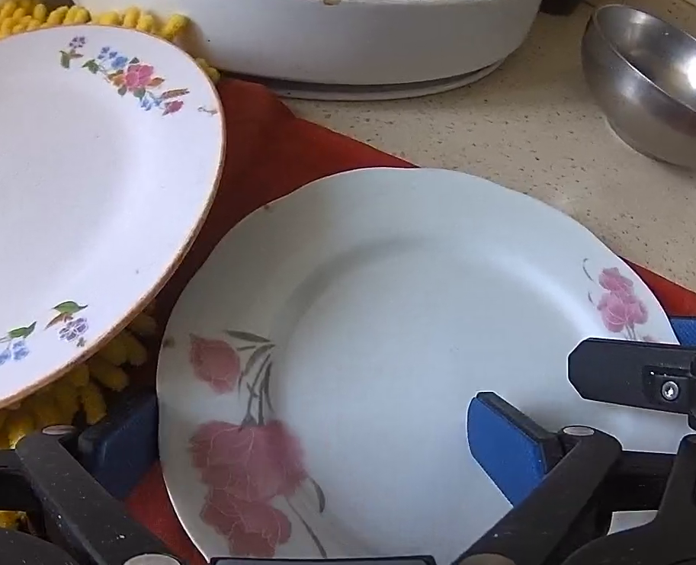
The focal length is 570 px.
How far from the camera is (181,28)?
21.4 centimetres

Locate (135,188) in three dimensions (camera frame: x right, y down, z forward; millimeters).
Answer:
(-66, -29, 166)

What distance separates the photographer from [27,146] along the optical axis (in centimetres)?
17.9

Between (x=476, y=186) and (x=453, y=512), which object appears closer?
(x=453, y=512)

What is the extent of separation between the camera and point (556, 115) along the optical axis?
286mm

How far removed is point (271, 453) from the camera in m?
0.14

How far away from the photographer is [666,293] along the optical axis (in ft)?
0.71

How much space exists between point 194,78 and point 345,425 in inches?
4.93

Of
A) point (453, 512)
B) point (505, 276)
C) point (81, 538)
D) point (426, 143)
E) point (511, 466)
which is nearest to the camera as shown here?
point (81, 538)

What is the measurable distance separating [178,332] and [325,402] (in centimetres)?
4.6

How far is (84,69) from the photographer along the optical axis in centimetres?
19.5

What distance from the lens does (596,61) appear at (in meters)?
0.26

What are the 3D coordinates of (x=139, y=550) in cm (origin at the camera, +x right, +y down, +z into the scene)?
(-2.6, 3.4, 6.4)

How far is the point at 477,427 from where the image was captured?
14.2 cm

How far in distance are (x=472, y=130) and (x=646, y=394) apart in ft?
0.53

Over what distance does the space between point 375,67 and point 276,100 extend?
0.149 feet

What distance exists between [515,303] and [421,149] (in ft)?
0.30

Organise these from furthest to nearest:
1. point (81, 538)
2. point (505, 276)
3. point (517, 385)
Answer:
point (505, 276) > point (517, 385) > point (81, 538)

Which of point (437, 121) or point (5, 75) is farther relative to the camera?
point (437, 121)

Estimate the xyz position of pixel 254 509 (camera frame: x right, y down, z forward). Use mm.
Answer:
(-22, 56, 131)

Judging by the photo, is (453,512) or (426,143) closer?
(453,512)

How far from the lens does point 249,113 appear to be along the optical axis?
0.740 feet

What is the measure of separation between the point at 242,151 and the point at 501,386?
13.0cm
